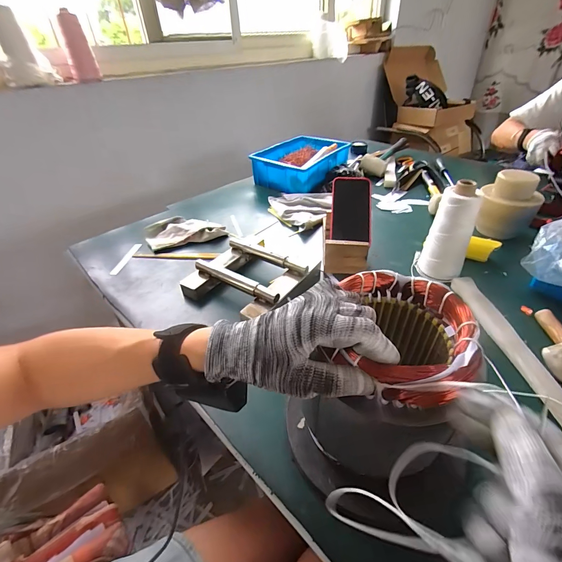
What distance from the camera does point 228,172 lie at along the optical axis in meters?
1.251

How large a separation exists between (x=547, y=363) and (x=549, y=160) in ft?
2.221

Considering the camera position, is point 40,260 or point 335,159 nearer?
point 335,159

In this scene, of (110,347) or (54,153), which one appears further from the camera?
(54,153)

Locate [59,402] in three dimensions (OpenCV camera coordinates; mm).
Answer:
(-206, 113, 295)

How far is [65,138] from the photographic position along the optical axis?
0.991 meters

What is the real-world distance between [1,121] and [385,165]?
1.130 metres

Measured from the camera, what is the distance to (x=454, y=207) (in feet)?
1.633

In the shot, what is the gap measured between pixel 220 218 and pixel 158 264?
9.46 inches

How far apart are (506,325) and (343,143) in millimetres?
723

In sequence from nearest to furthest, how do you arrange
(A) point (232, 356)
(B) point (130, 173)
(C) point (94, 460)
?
1. (A) point (232, 356)
2. (C) point (94, 460)
3. (B) point (130, 173)

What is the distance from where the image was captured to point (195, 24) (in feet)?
3.177

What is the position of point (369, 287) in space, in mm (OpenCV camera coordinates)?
(90, 7, 318)

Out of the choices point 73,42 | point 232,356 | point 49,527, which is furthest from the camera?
point 73,42

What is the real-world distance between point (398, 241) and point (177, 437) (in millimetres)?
957

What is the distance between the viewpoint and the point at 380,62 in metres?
1.700

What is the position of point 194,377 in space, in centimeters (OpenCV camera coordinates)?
(-7.5, 8.5, 27.6)

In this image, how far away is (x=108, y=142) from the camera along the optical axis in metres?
1.040

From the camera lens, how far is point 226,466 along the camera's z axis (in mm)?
1037

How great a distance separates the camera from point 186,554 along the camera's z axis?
43.8 centimetres

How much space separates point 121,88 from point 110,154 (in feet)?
0.699

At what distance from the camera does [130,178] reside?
3.704 ft

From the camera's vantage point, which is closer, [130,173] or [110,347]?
[110,347]
